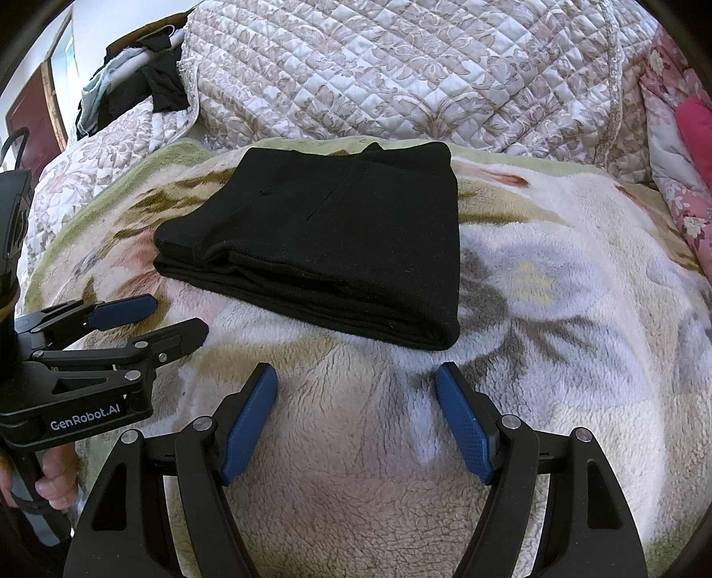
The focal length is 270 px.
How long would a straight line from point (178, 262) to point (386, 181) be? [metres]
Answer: 0.163 metres
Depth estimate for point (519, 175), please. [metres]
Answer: 0.241 metres
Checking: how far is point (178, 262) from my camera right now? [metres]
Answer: 0.165 metres
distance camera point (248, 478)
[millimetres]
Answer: 83 millimetres
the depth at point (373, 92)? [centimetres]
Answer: 32.4 centimetres
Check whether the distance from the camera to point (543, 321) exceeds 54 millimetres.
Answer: yes
